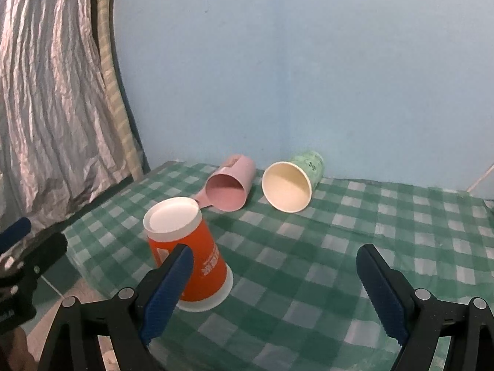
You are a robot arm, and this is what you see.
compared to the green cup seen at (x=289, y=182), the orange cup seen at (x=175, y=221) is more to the left in this shot.
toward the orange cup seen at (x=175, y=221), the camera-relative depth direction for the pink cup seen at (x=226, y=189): closer
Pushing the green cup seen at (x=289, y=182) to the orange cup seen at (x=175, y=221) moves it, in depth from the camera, closer
